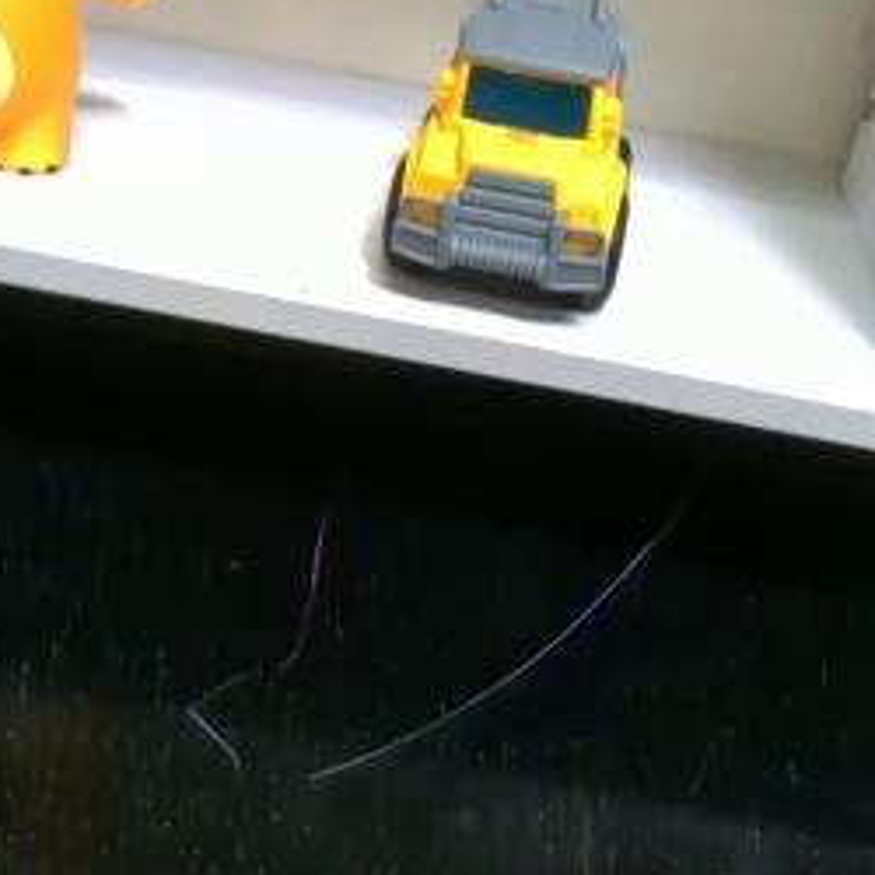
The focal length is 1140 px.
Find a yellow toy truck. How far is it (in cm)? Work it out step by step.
Position in the image: (509, 190)
Edge pixels: (429, 112), (627, 154)
Span in pixels = √((627 - 429)² + (154 - 112)²) = 202 px
True span ≈ 5.2 cm
Distance from the camera = focal length × true span / span in pixels = 1140 × 5.2 / 202 = 29.3 cm
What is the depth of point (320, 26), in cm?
44.2
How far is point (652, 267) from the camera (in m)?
0.34
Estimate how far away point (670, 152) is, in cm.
43.1
